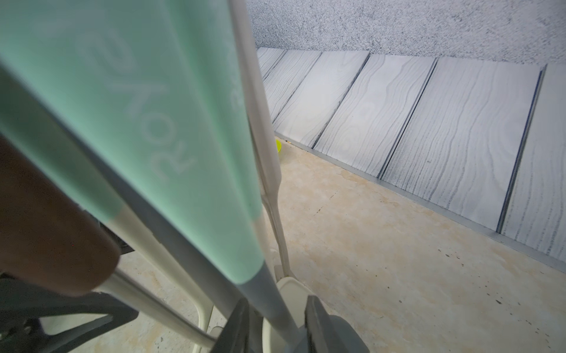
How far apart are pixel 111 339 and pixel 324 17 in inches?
28.08

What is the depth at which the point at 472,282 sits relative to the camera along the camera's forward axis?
1.005ft

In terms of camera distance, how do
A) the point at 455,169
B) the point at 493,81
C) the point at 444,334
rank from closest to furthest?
the point at 444,334, the point at 493,81, the point at 455,169

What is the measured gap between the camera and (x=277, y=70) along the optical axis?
23.79 inches

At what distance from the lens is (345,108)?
1.608ft

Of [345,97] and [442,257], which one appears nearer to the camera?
[442,257]

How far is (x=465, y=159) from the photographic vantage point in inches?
13.69

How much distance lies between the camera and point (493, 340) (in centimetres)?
25.8

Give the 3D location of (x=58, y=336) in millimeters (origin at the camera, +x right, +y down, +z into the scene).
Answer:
(-152, 95, 135)

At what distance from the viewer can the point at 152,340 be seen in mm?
319

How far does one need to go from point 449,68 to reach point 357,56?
0.173 m

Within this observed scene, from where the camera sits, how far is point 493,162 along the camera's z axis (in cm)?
32.1

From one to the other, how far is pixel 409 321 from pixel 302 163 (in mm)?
399

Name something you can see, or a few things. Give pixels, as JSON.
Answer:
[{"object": "spatula", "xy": [184, 183]}]

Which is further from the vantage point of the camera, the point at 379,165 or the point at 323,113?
the point at 323,113

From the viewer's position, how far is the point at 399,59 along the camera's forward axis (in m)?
0.378

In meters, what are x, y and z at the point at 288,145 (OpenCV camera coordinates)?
(0.029, -0.128, 0.648)

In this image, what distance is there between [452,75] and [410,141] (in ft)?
0.382
